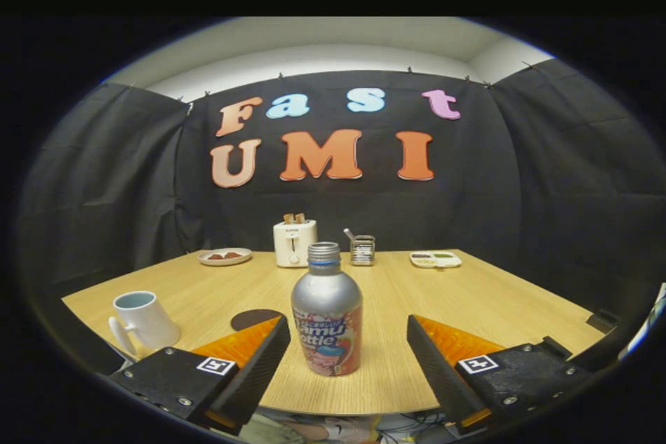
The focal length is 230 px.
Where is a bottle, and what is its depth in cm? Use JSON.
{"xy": [328, 300], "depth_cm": 19.4}
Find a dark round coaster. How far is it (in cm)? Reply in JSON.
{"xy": [256, 316], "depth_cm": 36.5}
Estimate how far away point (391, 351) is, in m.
0.266
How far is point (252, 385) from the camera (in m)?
0.073
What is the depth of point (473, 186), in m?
0.877
